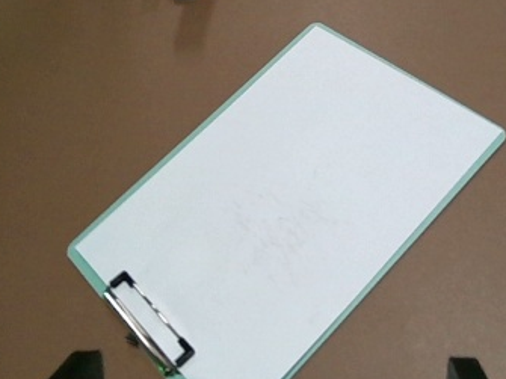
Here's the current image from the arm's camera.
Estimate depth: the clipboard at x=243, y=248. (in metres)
0.453 m.
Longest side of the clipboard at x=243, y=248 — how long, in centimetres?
Around 30.6 cm, longest side.
